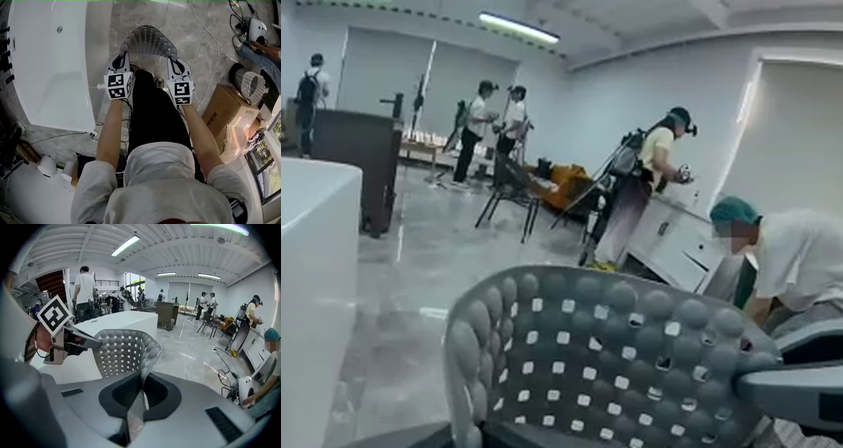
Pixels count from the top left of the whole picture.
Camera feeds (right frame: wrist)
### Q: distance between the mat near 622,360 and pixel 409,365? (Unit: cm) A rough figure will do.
82 centimeters.

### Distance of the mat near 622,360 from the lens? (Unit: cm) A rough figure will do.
18 centimeters.

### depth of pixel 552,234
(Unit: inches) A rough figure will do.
115 inches.

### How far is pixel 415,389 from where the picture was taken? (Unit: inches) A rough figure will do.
25 inches.

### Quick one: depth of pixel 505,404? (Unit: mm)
159 millimeters.

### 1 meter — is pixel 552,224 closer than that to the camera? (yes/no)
No.

